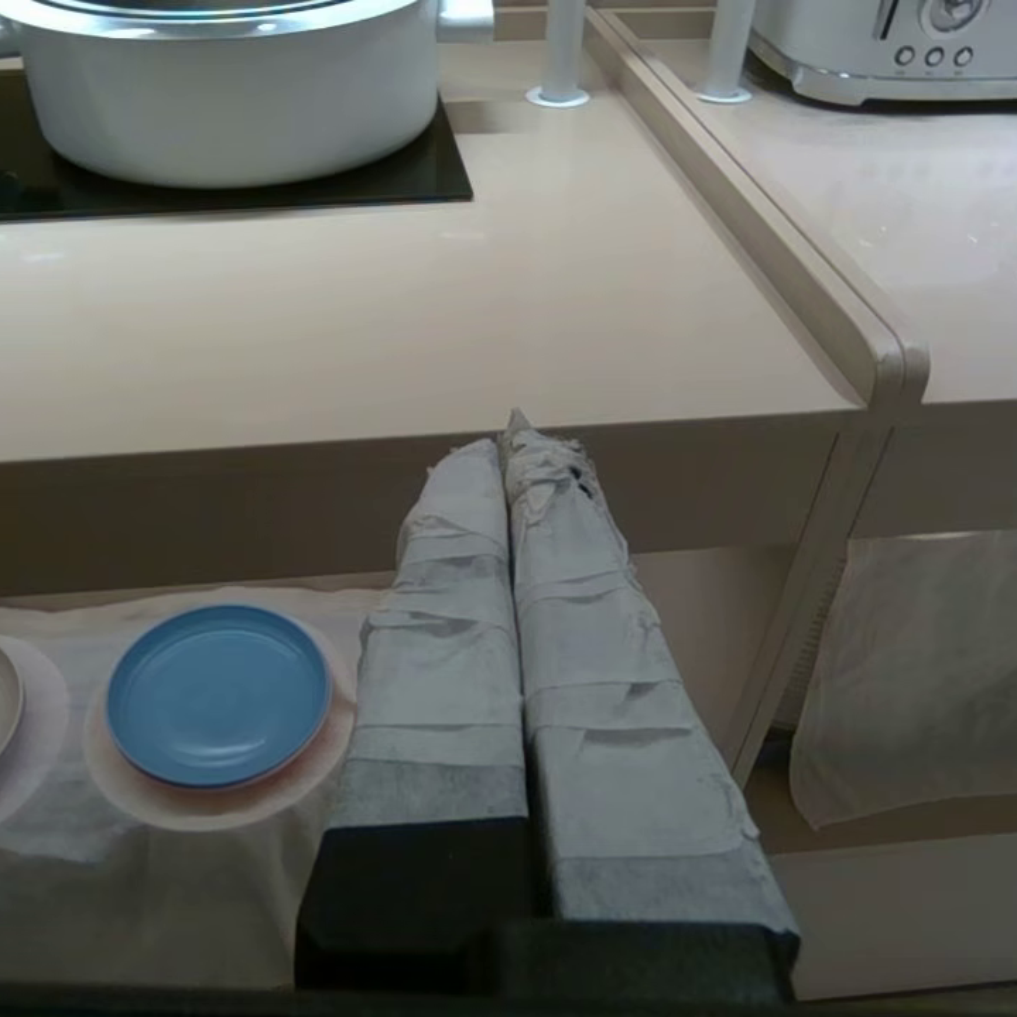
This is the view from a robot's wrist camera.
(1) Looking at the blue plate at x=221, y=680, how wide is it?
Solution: 186 mm
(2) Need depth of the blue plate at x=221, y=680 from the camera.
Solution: 805 mm
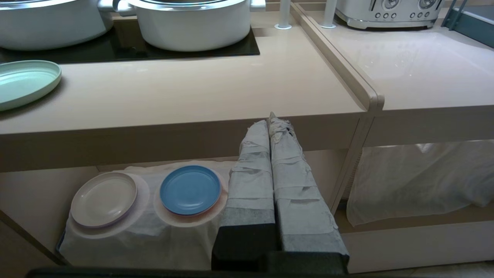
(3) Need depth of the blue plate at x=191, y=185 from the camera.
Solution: 805 mm
